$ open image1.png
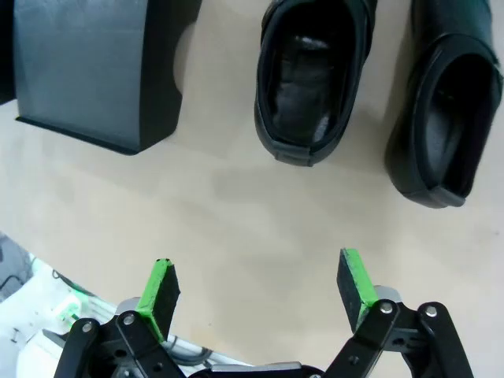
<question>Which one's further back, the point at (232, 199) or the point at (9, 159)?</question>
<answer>The point at (9, 159) is further away.</answer>
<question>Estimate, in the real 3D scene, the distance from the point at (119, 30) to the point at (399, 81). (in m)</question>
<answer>Best guess: 0.250 metres.</answer>
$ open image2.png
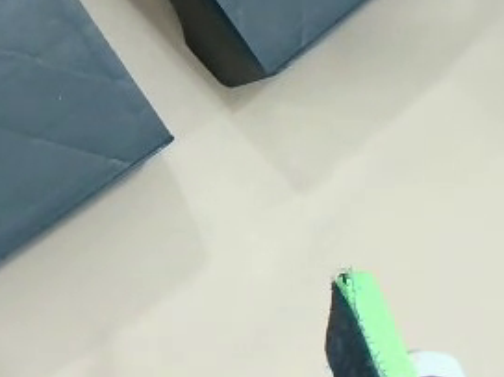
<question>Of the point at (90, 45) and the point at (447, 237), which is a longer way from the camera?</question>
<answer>The point at (447, 237), it's more distant.</answer>
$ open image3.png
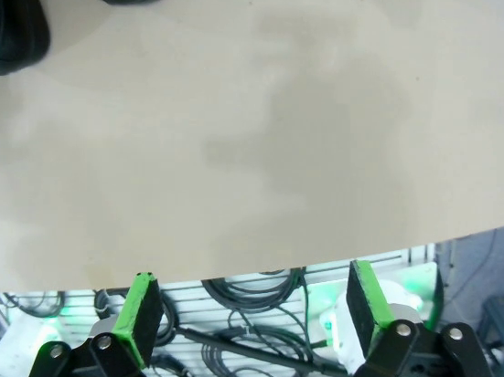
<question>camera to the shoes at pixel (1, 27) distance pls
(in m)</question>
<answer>Around 0.210 metres.</answer>
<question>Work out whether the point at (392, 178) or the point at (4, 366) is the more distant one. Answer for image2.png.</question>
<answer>I think the point at (392, 178).</answer>
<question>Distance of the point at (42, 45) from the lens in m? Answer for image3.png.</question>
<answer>About 0.279 metres.</answer>
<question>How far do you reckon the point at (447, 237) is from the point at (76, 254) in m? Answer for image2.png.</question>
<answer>The distance is about 0.238 metres.</answer>
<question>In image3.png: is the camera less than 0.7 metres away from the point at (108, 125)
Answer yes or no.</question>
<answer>yes</answer>
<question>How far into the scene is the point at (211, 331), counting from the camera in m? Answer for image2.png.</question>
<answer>The camera is 0.396 metres from the point at (211, 331).</answer>
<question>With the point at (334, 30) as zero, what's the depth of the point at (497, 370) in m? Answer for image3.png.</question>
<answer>The point at (497, 370) sits 1.029 metres further back.</answer>
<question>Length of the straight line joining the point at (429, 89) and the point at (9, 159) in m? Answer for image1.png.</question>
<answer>The distance is about 0.591 metres.</answer>
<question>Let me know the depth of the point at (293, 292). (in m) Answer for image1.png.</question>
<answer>Around 0.313 metres.</answer>
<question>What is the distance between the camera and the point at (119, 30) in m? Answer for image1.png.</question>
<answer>Estimated at 0.185 metres.</answer>
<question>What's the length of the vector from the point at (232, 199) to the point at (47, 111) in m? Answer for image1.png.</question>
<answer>That's roughly 0.234 metres.</answer>
